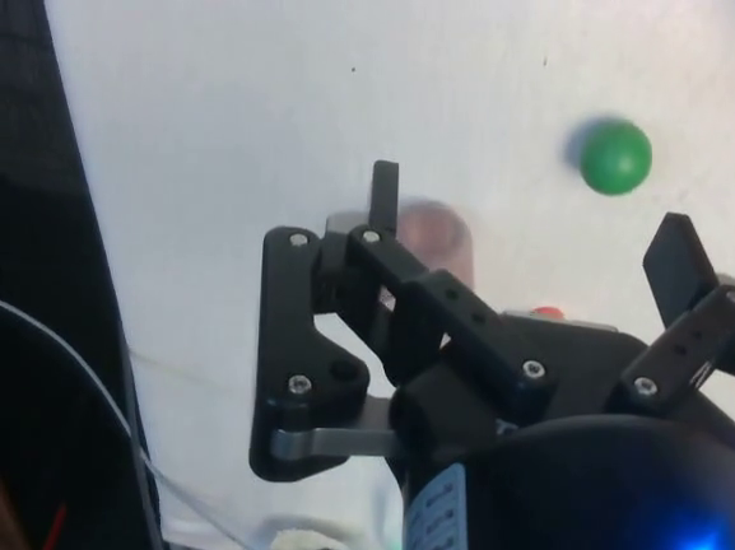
Planning a pinch grasp on the green ball: how wide is it?
Answer:
4.1 cm
